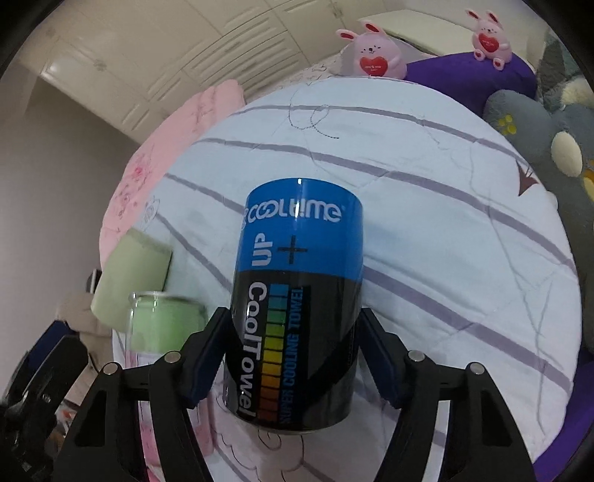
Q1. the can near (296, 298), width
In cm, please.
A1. ~5.4 cm

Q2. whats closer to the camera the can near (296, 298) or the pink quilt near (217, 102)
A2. the can

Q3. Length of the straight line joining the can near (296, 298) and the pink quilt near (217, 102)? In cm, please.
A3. ~121.4 cm

